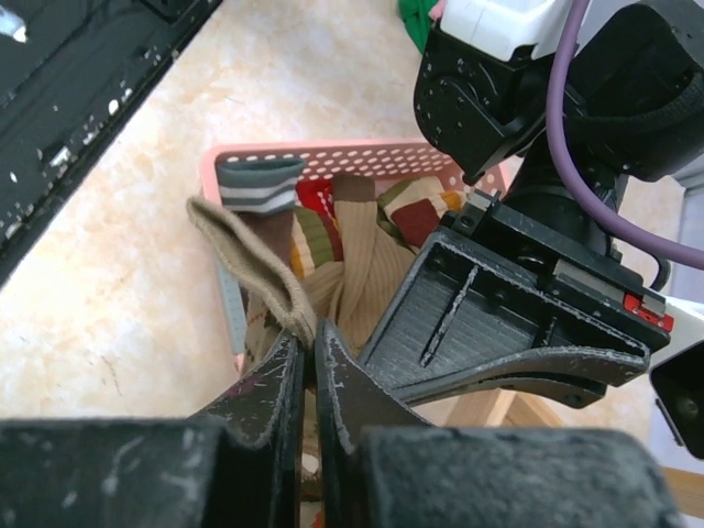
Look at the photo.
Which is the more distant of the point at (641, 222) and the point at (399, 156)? The point at (641, 222).
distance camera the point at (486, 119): 25 centimetres.
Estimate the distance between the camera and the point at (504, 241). 21 centimetres.
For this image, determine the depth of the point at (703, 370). 20 centimetres.
